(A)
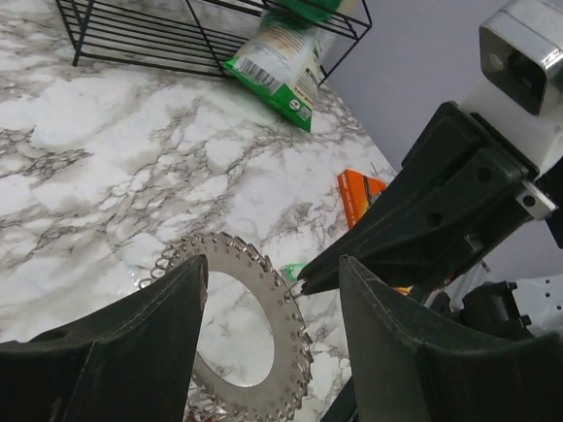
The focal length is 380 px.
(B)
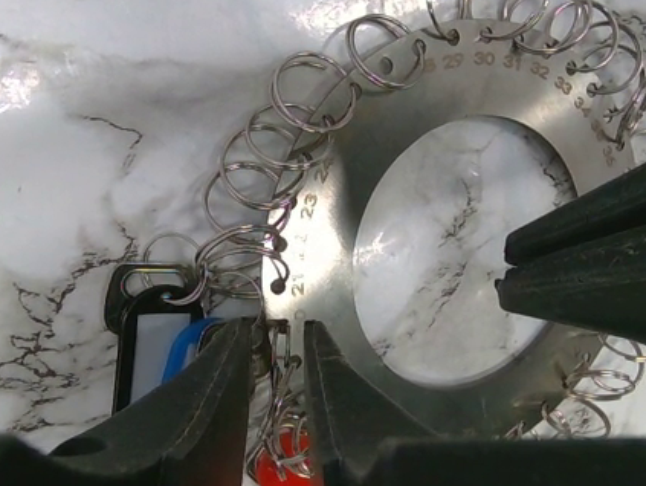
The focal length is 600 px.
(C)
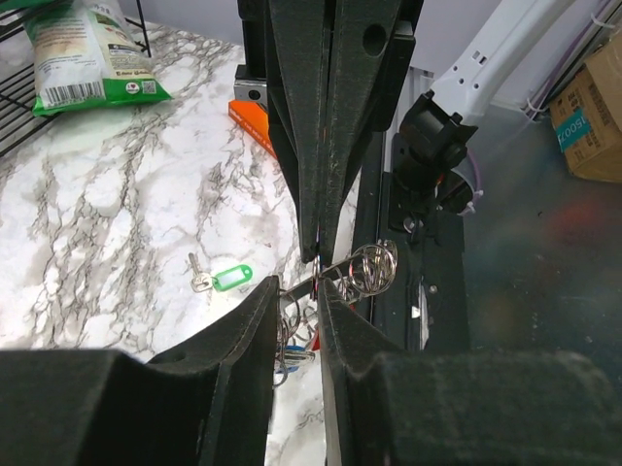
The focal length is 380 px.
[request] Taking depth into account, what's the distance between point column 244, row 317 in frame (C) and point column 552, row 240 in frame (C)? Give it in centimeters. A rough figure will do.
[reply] 62 centimetres
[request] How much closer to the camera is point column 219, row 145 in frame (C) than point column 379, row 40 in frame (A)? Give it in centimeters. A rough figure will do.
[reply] 20 centimetres
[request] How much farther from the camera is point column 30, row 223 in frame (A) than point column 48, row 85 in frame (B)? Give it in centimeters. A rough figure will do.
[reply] 20 centimetres
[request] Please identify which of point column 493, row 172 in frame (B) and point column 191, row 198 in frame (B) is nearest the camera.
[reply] Point column 191, row 198 in frame (B)
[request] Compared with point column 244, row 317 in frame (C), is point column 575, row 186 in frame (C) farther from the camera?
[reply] Yes
